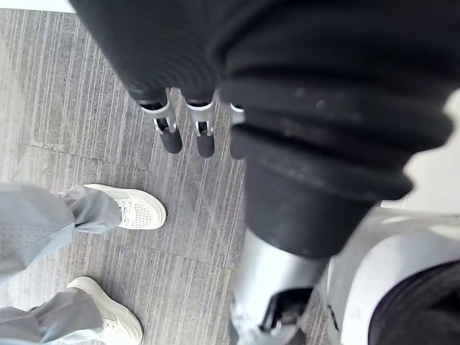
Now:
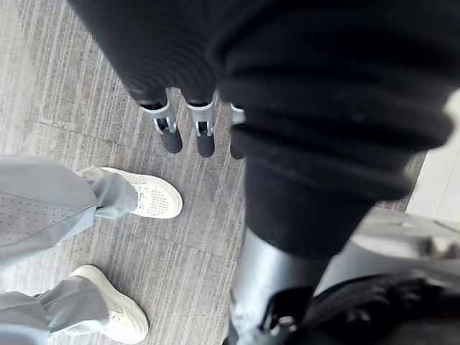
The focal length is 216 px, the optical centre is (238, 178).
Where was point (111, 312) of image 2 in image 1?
[105, 320]
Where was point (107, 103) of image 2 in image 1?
[90, 123]
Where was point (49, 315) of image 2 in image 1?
[44, 327]
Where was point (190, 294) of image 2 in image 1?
[179, 300]
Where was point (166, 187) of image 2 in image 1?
[149, 200]
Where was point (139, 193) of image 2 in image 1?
[123, 208]
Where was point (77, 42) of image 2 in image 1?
[60, 69]
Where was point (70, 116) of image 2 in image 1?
[58, 137]
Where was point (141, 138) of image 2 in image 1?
[123, 154]
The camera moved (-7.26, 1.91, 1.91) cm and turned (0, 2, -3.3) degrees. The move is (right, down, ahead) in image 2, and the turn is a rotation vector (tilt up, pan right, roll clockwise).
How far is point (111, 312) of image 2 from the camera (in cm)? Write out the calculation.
Same point in image 1: (105, 320)
Lens distortion: small
With the camera's turn undone = (105, 320) rotated by (0, -2, 3.3) degrees = (86, 315)
Parallax in x = 86 - 111 = -25 px
Pixels from centre = 86 - 238 = -152 px
Depth = (focal length * move right - pixels from centre * move ahead) / parallax = (216 * (-7.26) - (-152) * 1.91) / (-25) = (-1568.16 - (-290.32)) / (-25) = -1277.84 / (-25) = 51.1 cm
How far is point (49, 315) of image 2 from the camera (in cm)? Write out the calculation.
Same point in image 1: (44, 327)
Lens distortion: too large to triangulate
Estimated depth ~ 40.7 cm
